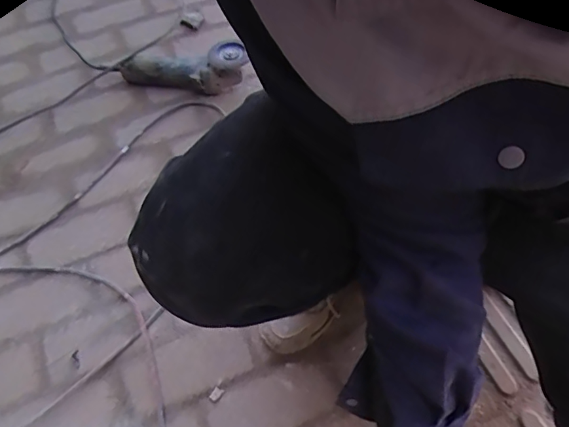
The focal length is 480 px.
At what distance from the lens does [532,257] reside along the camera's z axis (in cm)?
46.7

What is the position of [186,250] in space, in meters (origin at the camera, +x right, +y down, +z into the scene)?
(-0.066, 0.025, 0.328)

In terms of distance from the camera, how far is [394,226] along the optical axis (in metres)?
0.399

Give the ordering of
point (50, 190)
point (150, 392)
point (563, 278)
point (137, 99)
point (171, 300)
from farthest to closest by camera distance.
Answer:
point (137, 99) > point (50, 190) > point (150, 392) > point (563, 278) > point (171, 300)

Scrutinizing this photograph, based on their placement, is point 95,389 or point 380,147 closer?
point 380,147

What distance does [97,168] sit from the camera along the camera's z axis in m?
0.915

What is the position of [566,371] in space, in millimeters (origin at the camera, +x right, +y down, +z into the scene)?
(279, 156, 479)

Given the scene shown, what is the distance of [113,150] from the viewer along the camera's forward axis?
938 mm

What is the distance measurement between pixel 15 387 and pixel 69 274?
0.193 m

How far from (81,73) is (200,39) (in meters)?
0.281

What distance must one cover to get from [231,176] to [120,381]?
515mm

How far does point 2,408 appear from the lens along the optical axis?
701mm

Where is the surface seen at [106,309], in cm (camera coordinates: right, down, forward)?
(-29.0, 15.6, 78.6)

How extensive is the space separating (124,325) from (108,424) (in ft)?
0.477

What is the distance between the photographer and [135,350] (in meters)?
0.746

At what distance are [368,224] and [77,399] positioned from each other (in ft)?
1.789

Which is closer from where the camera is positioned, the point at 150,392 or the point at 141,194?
the point at 150,392

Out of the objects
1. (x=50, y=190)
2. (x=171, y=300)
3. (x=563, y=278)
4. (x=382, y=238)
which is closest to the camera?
(x=171, y=300)

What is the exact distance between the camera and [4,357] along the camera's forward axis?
758 mm

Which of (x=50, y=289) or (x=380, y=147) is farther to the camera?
(x=50, y=289)

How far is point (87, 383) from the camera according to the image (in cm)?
71.4

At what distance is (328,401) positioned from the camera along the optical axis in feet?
2.344

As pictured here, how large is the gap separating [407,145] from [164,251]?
17.7 cm
